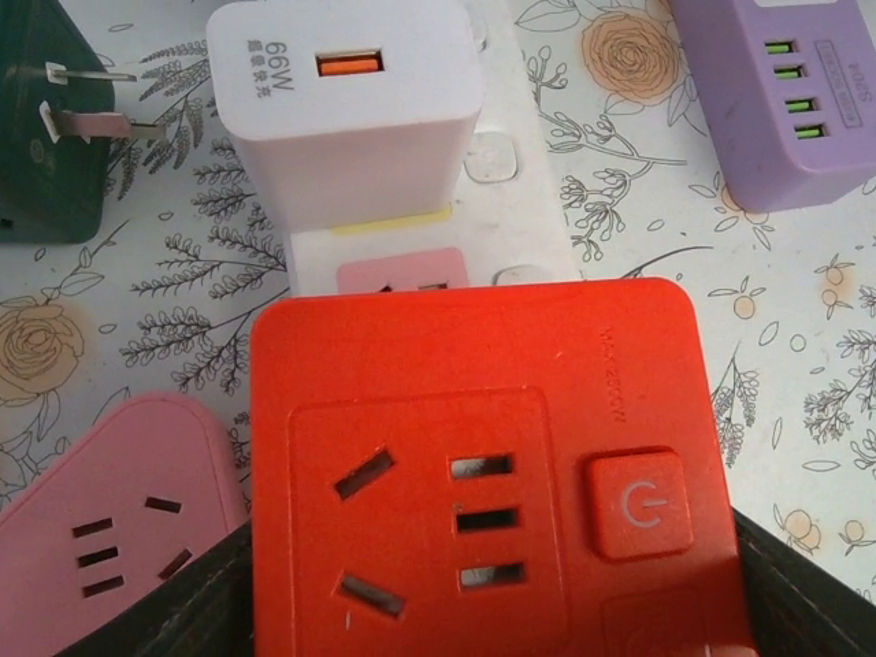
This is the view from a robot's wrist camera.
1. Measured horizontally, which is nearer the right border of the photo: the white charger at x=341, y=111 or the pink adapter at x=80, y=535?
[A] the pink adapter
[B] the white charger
B
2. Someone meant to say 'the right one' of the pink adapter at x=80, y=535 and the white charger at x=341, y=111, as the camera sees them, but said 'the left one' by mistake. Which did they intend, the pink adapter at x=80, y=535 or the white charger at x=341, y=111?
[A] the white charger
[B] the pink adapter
A
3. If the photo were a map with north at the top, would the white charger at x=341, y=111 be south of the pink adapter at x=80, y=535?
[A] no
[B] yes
A
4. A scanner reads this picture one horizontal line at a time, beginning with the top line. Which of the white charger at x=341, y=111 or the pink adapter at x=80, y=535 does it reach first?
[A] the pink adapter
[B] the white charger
B
